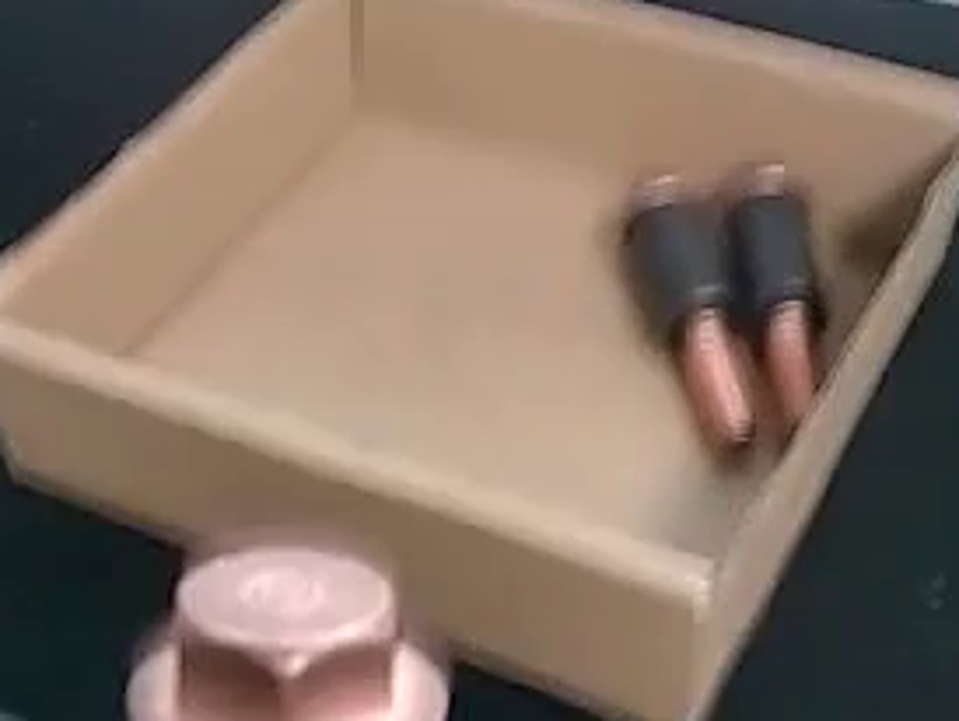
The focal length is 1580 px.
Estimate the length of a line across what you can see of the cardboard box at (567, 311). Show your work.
Actual size ~ 16.4 cm
Edges: (138, 138), (852, 427)
Size in pixels = sqrt((852 - 138)**2 + (427 - 138)**2) = 770 px
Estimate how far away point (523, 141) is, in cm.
39.7
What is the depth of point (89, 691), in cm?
30.5
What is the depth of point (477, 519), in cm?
26.8
